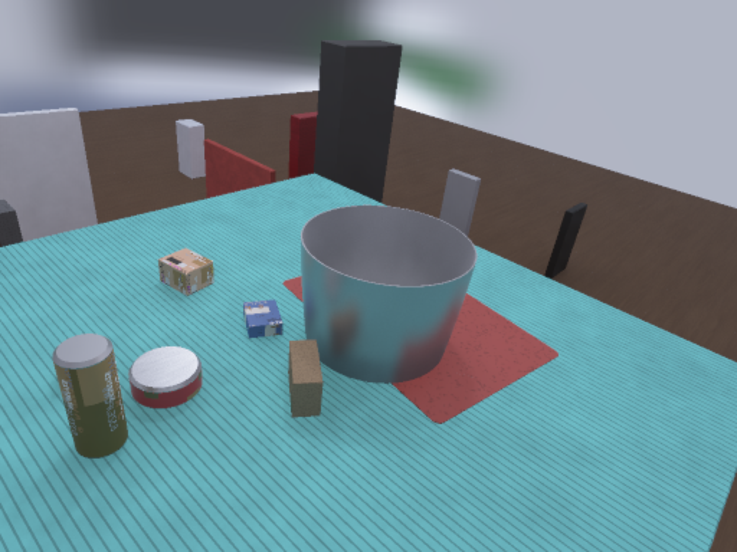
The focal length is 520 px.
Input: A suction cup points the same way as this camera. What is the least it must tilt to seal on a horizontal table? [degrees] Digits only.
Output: 60
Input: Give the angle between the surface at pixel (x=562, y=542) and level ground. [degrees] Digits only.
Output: 0
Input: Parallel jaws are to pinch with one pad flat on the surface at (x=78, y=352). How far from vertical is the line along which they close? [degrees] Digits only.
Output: 0
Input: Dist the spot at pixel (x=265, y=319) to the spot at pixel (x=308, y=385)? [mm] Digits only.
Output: 186
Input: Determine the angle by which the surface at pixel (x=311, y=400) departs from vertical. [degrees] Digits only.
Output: 0
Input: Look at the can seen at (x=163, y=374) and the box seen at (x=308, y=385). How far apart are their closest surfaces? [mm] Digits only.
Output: 110
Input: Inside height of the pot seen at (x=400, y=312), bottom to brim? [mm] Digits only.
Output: 162
